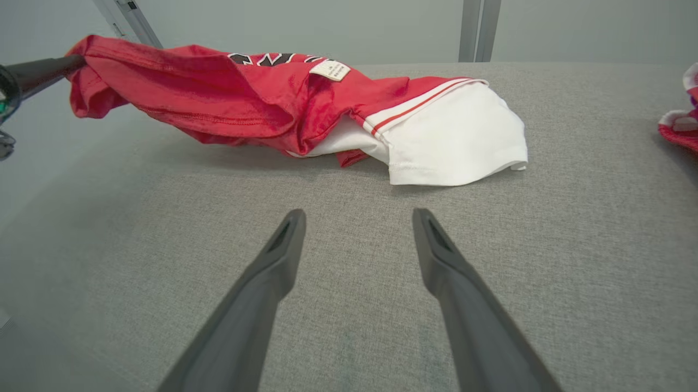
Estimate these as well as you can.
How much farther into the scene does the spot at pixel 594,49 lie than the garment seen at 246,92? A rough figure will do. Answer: about 306 millimetres
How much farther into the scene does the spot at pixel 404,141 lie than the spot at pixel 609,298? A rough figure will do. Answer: about 70 millimetres
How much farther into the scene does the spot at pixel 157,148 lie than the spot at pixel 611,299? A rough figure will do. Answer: about 215 millimetres
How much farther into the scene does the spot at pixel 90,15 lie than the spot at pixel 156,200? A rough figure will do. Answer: about 385 millimetres
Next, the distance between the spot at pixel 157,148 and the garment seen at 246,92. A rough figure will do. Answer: about 216 millimetres
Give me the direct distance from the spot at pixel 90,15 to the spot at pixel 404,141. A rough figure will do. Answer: about 979 millimetres
